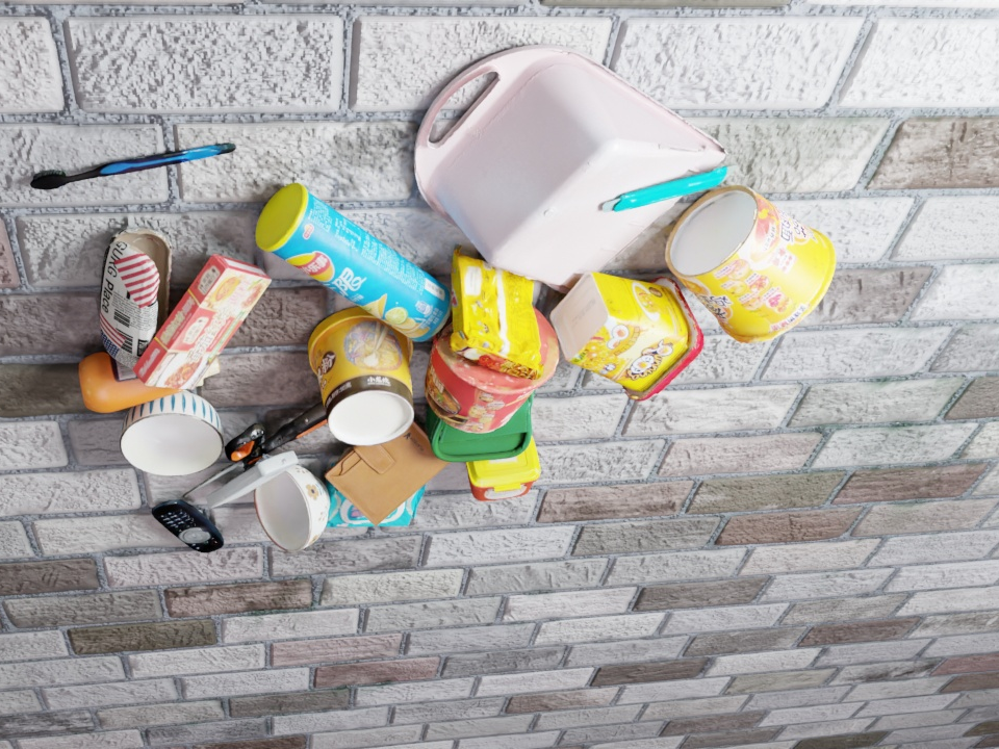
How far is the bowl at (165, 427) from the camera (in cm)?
110.2
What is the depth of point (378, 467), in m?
1.18
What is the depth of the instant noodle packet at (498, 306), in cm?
98.3
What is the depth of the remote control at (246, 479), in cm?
118.7
